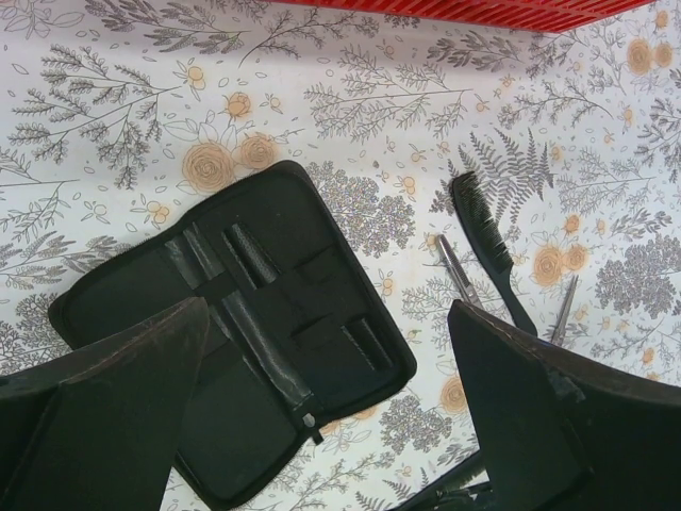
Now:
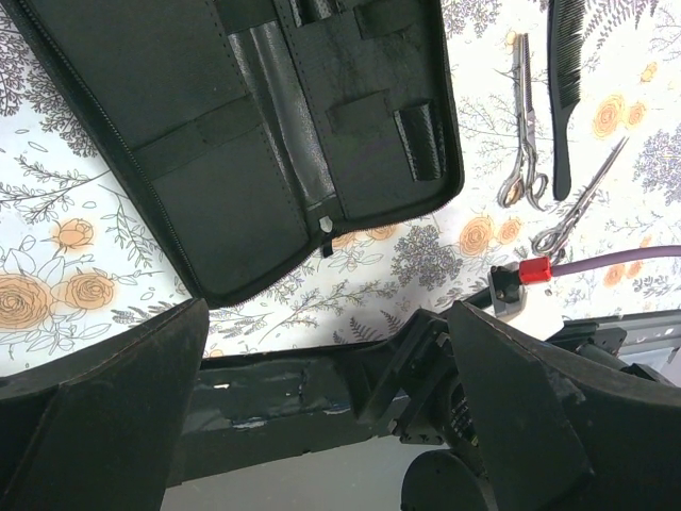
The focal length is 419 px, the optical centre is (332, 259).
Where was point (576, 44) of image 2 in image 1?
[491, 226]
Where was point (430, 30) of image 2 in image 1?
[350, 270]
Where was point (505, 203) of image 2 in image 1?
hidden
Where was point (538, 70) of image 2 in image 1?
[465, 253]
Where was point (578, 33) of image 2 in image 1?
[489, 219]
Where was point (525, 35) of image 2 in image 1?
[441, 235]
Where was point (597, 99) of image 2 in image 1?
[531, 257]
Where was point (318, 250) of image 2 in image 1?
[309, 440]
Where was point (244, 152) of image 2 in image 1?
[231, 382]
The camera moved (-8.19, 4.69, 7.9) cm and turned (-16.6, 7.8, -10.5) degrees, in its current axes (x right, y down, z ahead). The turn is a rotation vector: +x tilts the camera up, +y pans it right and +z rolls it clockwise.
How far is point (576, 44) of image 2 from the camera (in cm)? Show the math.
In image 1: (491, 226)
Lens distortion: small
With the camera's turn undone = (491, 226) rotated by (16.6, -7.8, 10.5) degrees = (450, 128)
Shift in x = 450 - 576 = -126 px
Pixels from centre = 450 - 332 = 118 px
Depth = (focal length × move right - pixels from centre × move ahead) / shift = (419 × (-8.19) - 118 × 7.9) / (-126) = (-3431.61 - 932.2) / (-126) = -4363.81 / (-126) = 34.6 cm
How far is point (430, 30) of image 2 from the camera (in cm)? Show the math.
In image 1: (350, 270)
Lens distortion: small
With the camera's turn undone = (350, 270) rotated by (16.6, -7.8, 10.5) degrees = (301, 144)
Shift in x = 301 - 430 = -129 px
Pixels from centre = 301 - 332 = -31 px
Depth = (focal length × move right - pixels from centre × move ahead) / shift = (419 × (-8.19) - (-31) × 7.9) / (-129) = (-3431.61 - (-244.9)) / (-129) = -3186.71 / (-129) = 24.7 cm
